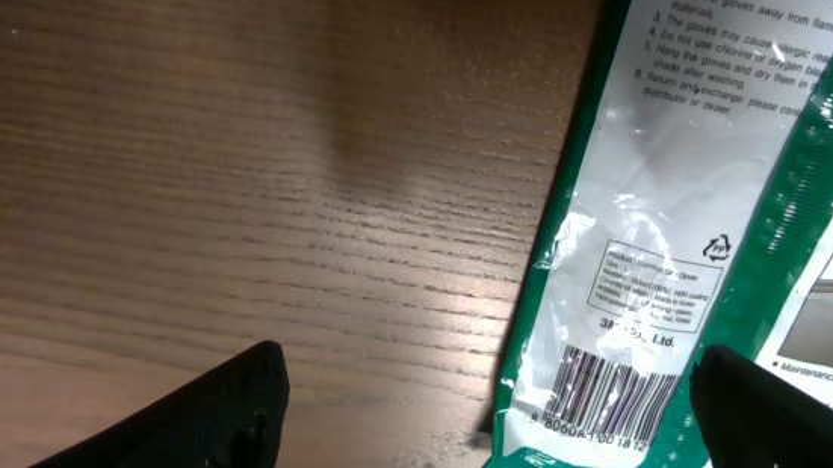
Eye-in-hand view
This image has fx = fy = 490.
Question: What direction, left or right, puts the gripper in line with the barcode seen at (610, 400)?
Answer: right

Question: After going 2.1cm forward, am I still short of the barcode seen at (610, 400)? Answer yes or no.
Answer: yes

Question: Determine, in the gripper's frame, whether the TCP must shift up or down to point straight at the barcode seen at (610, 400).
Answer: down

